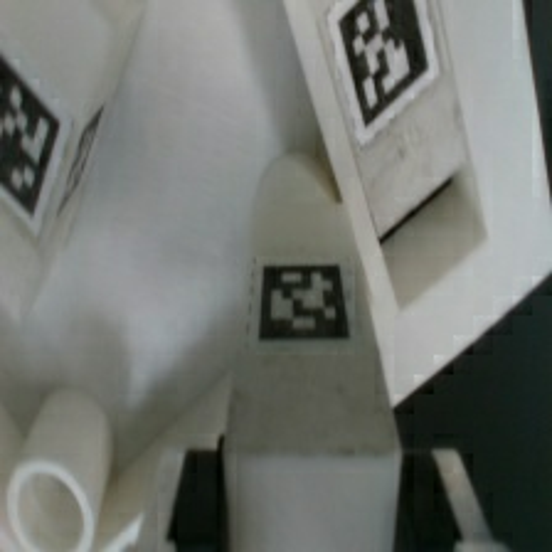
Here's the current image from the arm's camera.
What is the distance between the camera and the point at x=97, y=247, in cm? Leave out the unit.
15.7
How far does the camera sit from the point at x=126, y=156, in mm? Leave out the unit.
148
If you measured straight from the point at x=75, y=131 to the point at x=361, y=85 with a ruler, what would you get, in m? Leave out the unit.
0.086
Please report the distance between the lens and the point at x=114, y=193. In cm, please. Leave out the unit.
15.1
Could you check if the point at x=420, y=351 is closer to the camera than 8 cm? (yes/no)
no
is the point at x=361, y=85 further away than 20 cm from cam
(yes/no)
no
